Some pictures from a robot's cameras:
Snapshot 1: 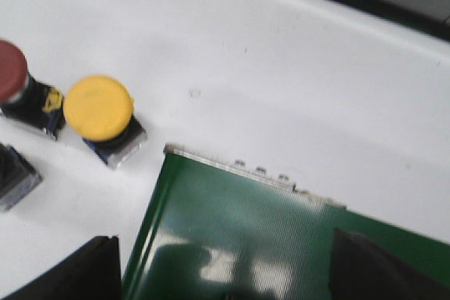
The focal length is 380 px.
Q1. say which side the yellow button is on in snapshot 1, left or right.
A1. left

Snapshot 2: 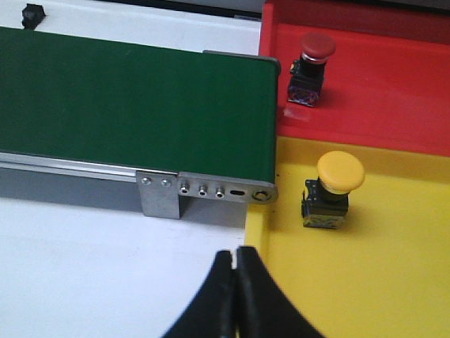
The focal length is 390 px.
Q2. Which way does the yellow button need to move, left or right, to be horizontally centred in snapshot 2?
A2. left

